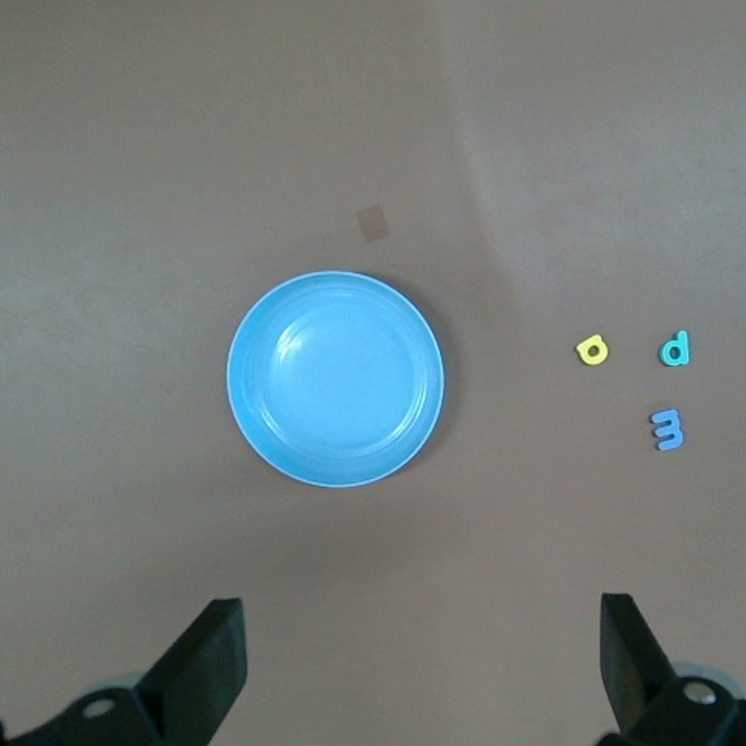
[request] For the gripper to line up with the blue plate at pixel (x=336, y=372), what vertical move in the gripper's own frame is needed?
[reply] 3.4 cm up.
[request] Is the blue plate at pixel (x=336, y=372) on the gripper's right or left side?
[reply] Left.
[request] In gripper-forward terms, how far away is the blue plate at pixel (x=336, y=372) from the tips?
[reply] 40.5 cm.
